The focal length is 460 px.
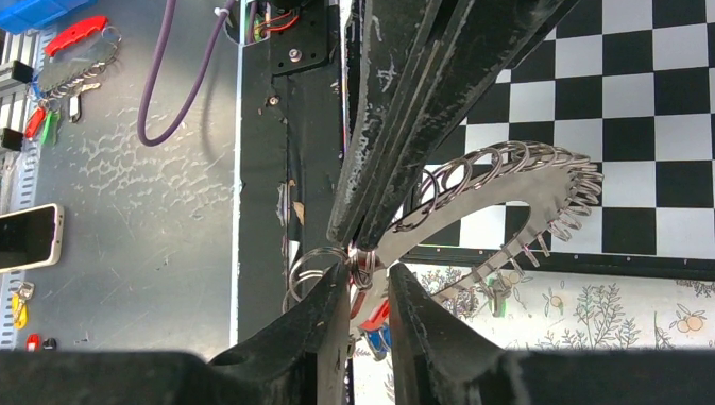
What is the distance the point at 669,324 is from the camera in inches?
12.71

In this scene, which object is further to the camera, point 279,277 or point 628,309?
point 279,277

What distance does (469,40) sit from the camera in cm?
10.1

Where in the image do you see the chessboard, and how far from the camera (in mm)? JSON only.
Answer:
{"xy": [701, 116], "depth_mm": 328}

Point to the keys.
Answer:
[382, 316]

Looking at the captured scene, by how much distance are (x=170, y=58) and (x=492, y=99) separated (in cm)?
41.2

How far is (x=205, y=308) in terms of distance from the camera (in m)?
0.484

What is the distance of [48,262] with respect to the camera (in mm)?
582

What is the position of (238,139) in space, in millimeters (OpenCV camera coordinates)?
(-132, -69, 517)

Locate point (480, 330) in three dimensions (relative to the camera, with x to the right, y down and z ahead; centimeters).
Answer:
(10.2, 10.6, 37.4)

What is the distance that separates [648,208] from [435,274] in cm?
17.2

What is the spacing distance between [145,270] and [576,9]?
1.675ft

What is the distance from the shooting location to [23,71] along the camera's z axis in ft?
2.267

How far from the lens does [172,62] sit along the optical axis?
1.923 ft

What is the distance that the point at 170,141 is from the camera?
0.557 metres

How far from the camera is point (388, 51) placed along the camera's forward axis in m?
0.106

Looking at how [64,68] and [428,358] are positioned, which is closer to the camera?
[428,358]

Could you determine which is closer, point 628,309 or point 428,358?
point 428,358

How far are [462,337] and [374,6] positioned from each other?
0.072 meters
